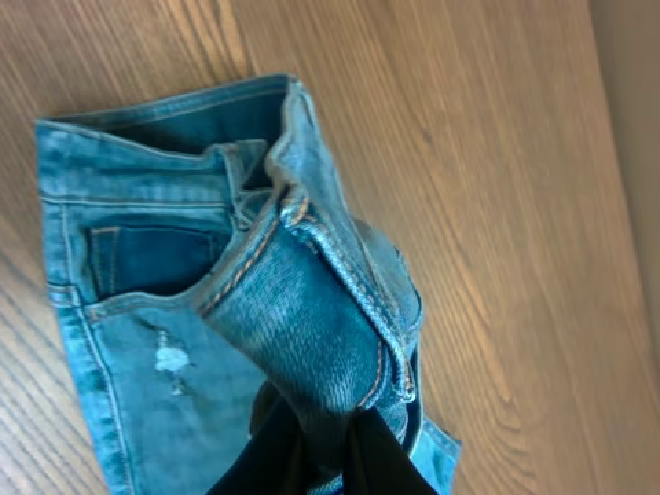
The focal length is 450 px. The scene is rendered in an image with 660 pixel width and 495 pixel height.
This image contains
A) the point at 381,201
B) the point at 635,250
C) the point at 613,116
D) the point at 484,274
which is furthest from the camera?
the point at 635,250

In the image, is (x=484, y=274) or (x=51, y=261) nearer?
(x=51, y=261)

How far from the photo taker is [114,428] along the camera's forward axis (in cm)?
25.7

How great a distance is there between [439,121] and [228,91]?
0.177m

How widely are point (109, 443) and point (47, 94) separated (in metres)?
0.196

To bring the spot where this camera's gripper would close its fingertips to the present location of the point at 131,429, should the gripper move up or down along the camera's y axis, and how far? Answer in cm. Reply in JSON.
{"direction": "down", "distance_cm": 7.4}

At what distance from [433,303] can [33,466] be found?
29.2 cm

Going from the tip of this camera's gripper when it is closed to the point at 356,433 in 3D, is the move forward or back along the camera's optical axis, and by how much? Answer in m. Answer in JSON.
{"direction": "back", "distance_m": 0.024}

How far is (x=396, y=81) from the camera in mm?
341

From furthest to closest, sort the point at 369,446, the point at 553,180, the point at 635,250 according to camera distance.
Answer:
the point at 635,250 > the point at 553,180 > the point at 369,446

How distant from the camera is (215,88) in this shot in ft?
0.889

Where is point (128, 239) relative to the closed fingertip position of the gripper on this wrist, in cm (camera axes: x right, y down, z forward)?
(-11.3, -3.8, 15.7)

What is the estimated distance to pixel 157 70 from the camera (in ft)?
0.842

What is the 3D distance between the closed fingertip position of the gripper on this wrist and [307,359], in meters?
0.020

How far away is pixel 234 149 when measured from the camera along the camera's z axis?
0.891 feet

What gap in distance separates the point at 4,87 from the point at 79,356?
14.6 centimetres

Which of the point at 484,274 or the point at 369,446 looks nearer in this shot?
the point at 369,446

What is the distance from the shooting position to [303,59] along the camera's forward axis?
30.1 cm

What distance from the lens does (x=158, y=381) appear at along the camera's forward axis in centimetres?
26.4

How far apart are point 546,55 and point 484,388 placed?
322 mm

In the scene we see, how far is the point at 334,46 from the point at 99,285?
0.219 m

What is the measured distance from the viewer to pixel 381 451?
0.065 metres

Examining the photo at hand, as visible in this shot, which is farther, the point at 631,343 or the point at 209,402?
the point at 631,343

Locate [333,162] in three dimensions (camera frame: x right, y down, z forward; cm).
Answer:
(0.2, -5.9, 31.5)

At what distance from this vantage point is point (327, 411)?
81mm

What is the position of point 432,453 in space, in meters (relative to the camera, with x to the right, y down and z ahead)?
(0.088, 0.177, 0.382)

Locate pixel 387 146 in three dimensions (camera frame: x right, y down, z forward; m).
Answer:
(0.043, -0.077, 0.341)
